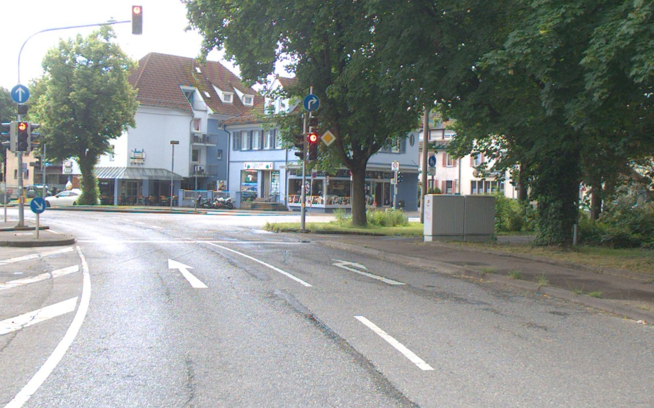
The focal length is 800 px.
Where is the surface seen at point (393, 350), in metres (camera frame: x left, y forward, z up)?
(-0.63, 7.68, -1.34)

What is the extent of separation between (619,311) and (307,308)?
388cm

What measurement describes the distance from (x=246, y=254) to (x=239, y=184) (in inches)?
2113

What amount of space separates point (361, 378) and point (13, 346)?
3.56m

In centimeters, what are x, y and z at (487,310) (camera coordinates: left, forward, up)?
(-204, 1027, -129)

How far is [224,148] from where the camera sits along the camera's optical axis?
7899cm

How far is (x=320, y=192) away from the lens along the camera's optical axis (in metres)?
63.7

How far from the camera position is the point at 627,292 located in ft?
37.9

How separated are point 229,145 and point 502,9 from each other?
184 feet

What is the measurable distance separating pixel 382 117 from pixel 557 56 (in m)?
18.4

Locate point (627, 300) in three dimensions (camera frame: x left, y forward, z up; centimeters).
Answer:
(-387, 1046, -118)

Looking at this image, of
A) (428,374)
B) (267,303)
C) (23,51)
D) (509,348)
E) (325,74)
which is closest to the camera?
(428,374)

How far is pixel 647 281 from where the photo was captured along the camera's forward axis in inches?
510

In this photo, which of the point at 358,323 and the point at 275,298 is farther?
the point at 275,298

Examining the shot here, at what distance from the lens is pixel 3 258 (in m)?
16.8

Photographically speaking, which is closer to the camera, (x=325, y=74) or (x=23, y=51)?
(x=23, y=51)

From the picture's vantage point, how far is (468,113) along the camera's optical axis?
61.0ft

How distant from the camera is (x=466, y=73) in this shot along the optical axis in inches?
683

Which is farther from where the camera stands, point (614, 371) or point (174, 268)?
point (174, 268)

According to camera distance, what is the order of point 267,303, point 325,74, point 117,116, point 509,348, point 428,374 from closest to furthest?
point 428,374
point 509,348
point 267,303
point 325,74
point 117,116

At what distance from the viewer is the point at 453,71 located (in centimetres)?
1809

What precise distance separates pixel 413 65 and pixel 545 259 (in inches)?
235

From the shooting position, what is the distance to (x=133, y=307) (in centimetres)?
1035
